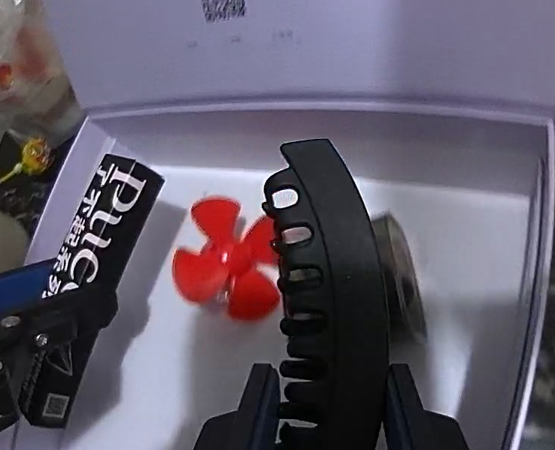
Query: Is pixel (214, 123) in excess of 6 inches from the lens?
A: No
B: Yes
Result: B: Yes
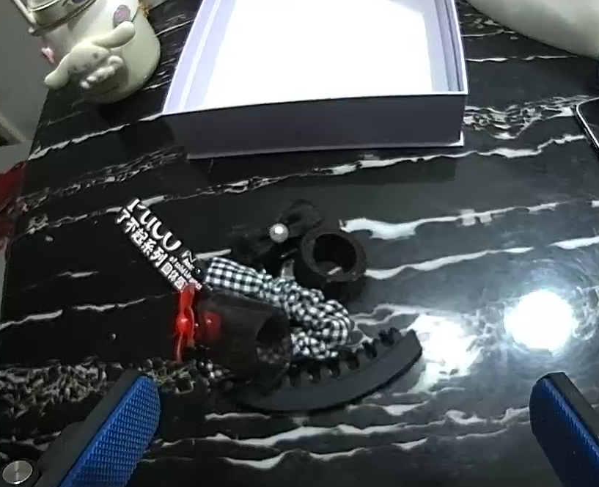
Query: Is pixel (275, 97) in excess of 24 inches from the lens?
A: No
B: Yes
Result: A: No
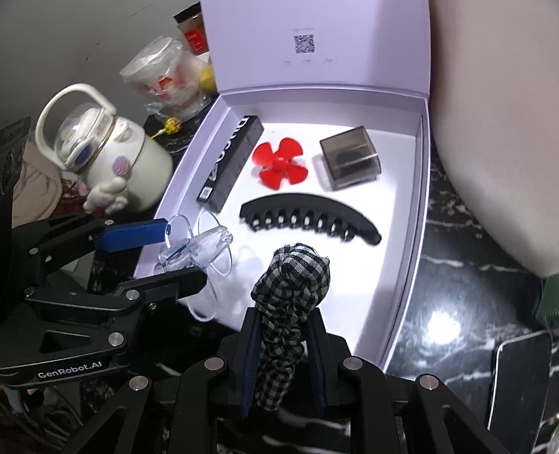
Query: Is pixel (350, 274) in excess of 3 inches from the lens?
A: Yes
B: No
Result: A: Yes
